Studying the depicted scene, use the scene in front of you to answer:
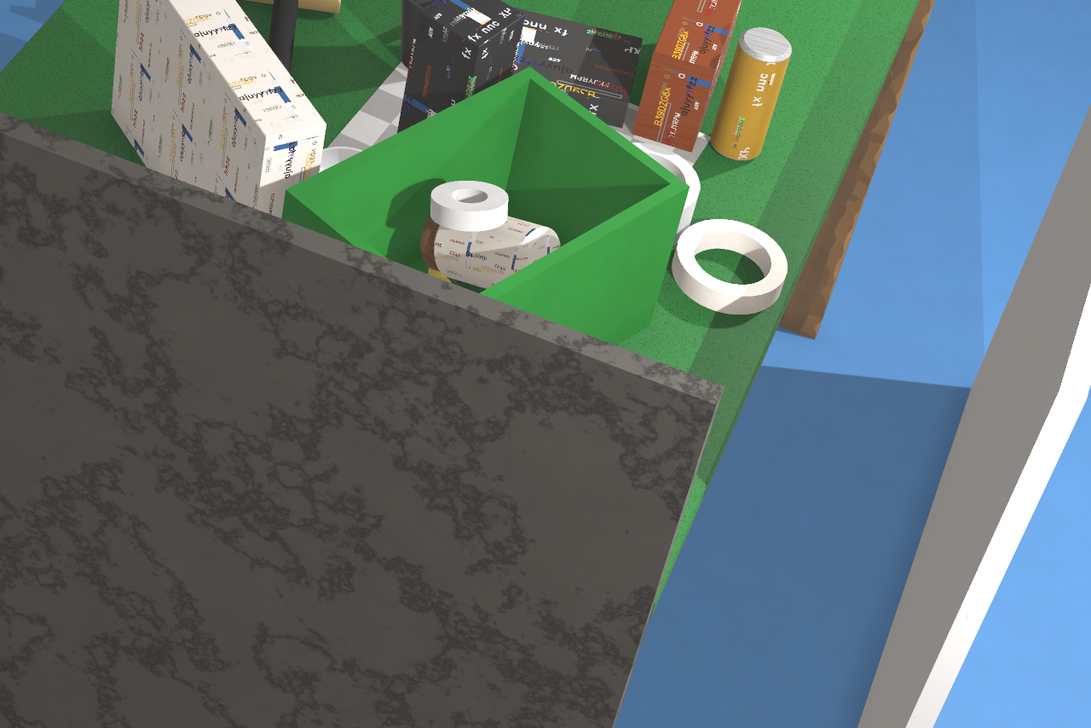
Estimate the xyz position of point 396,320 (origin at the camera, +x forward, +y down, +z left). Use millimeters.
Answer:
(1752, -30, 104)

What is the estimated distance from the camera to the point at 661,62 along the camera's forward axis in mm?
2461

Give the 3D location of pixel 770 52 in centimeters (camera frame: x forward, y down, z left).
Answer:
(244.1, -30.3, -21.8)

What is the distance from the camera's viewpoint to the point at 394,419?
1.81m

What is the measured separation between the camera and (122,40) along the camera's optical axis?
7.656 feet

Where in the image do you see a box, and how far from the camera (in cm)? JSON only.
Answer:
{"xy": [685, 71], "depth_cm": 246.1}

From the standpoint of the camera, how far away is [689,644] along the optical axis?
297.2 centimetres

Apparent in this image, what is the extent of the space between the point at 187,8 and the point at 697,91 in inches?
21.11

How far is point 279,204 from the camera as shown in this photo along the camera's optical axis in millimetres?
2171

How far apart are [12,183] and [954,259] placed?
201.7 cm

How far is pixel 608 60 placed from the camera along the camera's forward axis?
255.6 cm

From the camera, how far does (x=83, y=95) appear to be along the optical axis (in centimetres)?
242.3

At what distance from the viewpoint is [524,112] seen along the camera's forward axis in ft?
7.58

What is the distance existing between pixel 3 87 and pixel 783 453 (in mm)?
1223

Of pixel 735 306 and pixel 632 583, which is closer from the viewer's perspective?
pixel 632 583

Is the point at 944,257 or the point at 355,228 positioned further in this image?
the point at 944,257

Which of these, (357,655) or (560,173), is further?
(560,173)

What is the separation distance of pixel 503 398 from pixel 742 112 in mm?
800
